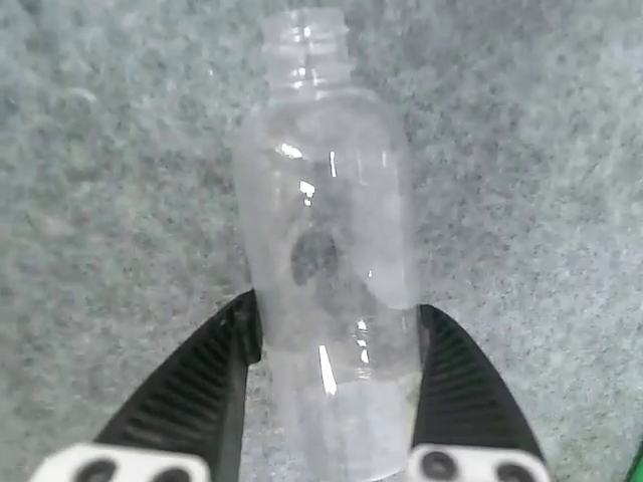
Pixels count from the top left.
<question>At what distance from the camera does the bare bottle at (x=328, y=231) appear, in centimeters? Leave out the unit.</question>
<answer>11.8</answer>
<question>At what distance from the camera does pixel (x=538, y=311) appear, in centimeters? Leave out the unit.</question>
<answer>15.3</answer>
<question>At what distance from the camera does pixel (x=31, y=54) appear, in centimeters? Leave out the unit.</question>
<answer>10.3</answer>
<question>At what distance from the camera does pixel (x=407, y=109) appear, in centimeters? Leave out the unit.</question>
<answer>12.3</answer>
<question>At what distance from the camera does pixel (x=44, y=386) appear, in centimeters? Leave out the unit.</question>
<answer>12.7</answer>
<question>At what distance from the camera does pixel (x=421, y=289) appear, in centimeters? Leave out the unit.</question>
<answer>13.9</answer>
